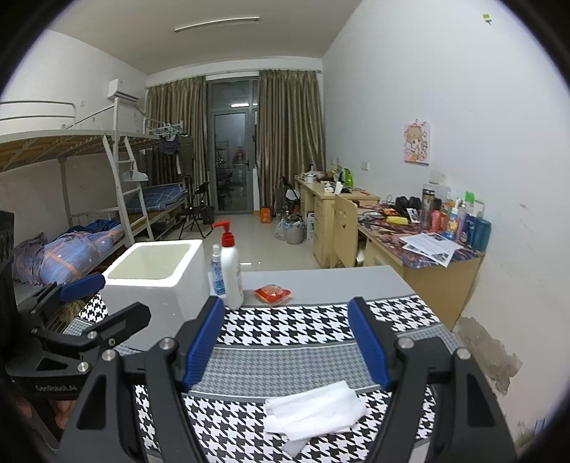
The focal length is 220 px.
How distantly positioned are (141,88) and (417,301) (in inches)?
190.52

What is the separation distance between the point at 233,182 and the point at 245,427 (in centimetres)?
401.1

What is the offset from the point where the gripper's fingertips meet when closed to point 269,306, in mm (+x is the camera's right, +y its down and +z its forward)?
(-37, 109, 355)

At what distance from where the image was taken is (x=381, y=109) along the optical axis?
1598 millimetres

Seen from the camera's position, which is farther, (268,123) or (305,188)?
(268,123)

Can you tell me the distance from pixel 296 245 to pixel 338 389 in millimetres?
2443

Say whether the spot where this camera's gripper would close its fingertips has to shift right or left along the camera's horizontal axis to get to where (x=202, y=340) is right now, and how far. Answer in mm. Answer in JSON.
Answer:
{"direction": "left", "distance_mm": 38}

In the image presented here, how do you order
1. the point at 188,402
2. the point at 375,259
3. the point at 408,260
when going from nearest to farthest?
1. the point at 188,402
2. the point at 408,260
3. the point at 375,259

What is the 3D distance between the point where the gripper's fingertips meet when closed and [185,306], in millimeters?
245

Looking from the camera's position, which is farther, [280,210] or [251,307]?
[280,210]

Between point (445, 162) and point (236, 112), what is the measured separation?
11.777 ft

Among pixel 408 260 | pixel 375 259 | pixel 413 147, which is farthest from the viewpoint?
pixel 413 147

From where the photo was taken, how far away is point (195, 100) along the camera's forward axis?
3.03m

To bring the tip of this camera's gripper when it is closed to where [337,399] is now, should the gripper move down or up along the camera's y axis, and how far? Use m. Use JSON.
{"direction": "down", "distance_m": 0.176}

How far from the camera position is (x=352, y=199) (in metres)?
1.88

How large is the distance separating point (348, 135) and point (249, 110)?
2.00 meters

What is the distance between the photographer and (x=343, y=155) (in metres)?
2.75

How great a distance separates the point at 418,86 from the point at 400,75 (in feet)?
0.88

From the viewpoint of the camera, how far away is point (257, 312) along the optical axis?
465 millimetres

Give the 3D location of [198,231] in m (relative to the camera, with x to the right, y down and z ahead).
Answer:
(-1.336, -0.169, 3.168)

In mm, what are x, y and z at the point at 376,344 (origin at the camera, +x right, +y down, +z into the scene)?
(39, 44, 81)

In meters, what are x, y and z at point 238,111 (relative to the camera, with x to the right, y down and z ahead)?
(-0.860, -2.390, 3.395)

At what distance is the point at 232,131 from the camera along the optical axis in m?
3.53

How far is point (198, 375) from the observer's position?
74 mm

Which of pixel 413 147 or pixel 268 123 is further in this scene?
pixel 268 123

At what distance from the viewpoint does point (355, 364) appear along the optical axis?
1.060 ft

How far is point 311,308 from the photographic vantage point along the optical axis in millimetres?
476
